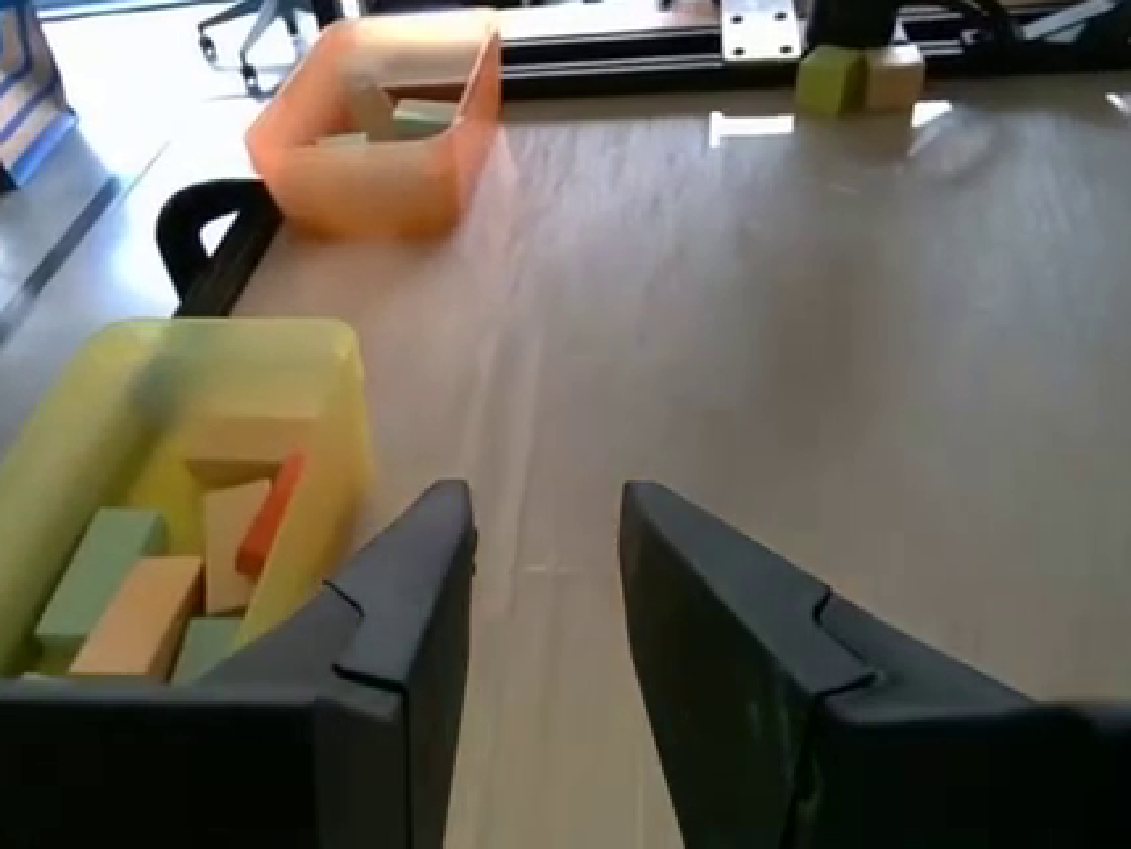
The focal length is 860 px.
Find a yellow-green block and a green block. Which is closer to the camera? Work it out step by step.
Yellow-green block: at (127, 531), depth ≈ 35.7 cm
Green block: at (837, 67), depth ≈ 52.2 cm
Depths: 35.7 < 52.2
Closer: yellow-green block
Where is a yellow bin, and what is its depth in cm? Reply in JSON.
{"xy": [162, 375], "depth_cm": 39.4}
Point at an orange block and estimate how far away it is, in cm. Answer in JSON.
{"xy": [133, 642], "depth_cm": 30.5}
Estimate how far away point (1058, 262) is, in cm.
41.0
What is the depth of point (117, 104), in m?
2.906
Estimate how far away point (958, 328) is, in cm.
39.1
